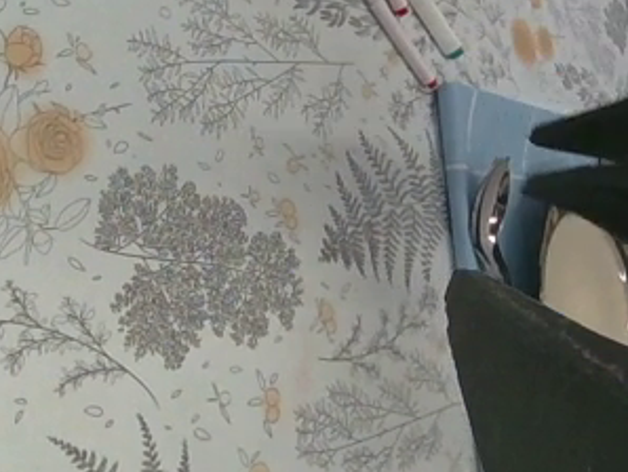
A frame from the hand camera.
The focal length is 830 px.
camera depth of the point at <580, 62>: 75.5 centimeters.
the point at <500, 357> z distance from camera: 12.8 centimeters.
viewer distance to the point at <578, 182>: 40.0 centimeters.
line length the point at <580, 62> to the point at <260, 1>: 41.6 centimeters.
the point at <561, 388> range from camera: 10.7 centimeters.
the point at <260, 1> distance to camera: 43.4 centimeters.
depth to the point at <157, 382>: 35.4 centimeters.
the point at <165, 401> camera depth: 35.6 centimeters.
